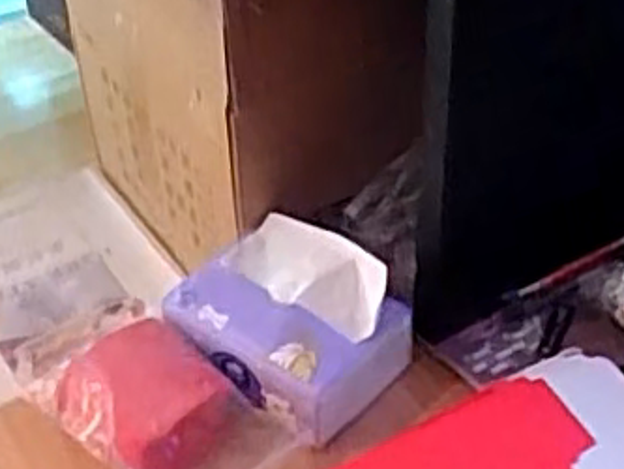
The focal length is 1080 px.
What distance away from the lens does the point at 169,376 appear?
67.9 cm

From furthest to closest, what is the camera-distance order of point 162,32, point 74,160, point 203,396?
point 74,160
point 162,32
point 203,396

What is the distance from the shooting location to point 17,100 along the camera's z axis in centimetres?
115.5

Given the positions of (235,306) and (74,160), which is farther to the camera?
(74,160)

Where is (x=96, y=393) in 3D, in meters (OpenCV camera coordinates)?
(-0.129, 0.095, 0.665)

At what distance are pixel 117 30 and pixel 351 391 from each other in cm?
31.4

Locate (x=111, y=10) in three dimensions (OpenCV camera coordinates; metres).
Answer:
(-0.140, -0.158, 0.773)

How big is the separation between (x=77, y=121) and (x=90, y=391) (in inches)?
17.53

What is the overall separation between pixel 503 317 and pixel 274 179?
189 millimetres

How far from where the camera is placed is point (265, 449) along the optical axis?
2.205ft

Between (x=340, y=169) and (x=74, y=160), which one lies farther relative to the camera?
(x=74, y=160)

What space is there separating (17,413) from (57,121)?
0.437 meters

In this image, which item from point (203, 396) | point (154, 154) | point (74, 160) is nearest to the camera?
point (203, 396)

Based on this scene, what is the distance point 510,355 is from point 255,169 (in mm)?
219

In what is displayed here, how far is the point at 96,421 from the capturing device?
659 millimetres

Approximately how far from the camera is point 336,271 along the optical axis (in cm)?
69.2

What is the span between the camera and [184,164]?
2.568 feet

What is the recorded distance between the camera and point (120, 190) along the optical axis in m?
0.919

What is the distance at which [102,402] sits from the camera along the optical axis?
2.164 feet

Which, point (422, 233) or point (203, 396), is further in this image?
point (422, 233)

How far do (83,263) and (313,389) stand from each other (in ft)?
1.037

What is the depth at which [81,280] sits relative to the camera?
2.950ft

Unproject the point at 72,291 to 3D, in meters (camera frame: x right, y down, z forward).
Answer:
(-0.191, 0.046, 0.885)
